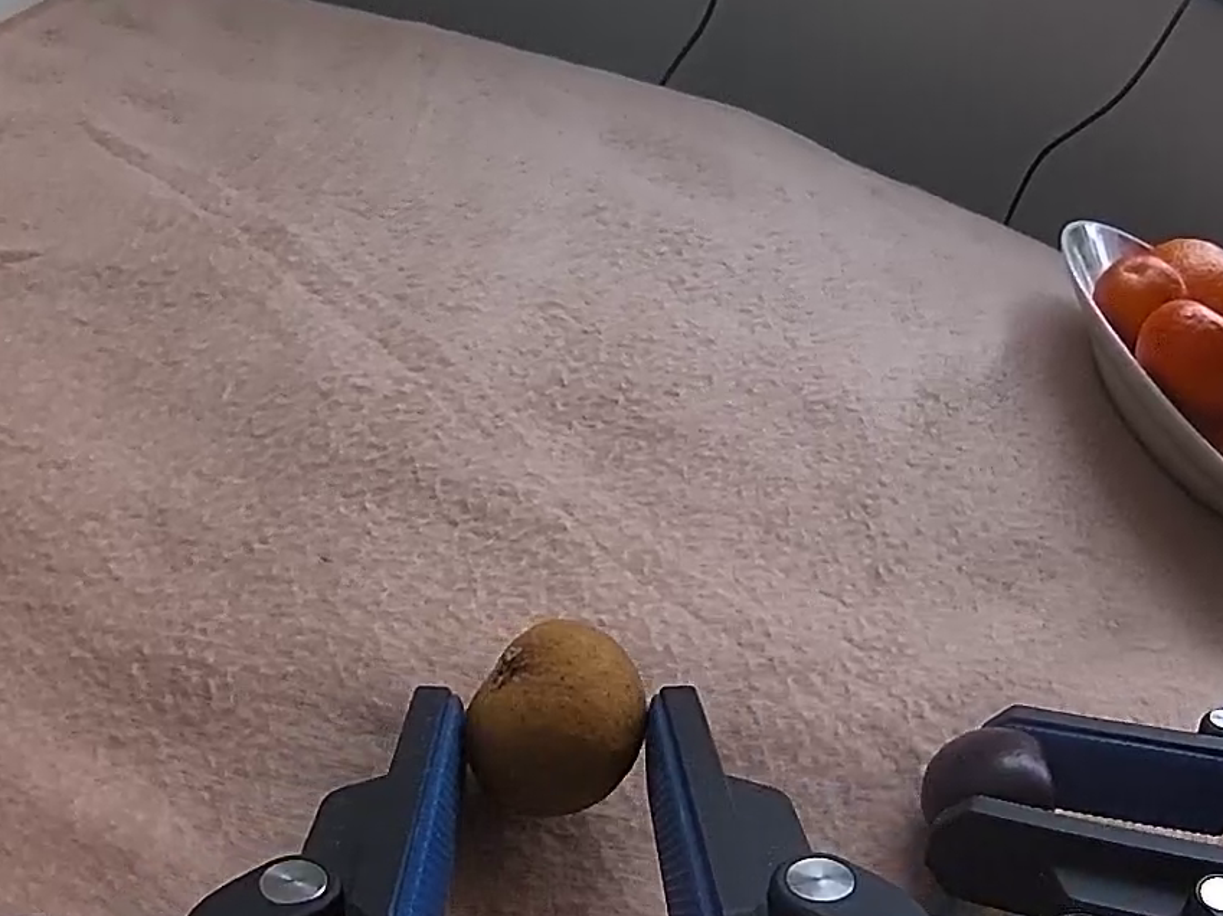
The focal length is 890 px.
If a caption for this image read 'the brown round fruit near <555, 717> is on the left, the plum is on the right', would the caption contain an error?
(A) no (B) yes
(A) no

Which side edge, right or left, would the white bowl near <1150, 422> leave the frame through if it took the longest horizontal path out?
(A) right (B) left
(B) left

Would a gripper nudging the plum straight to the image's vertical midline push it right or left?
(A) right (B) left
(B) left

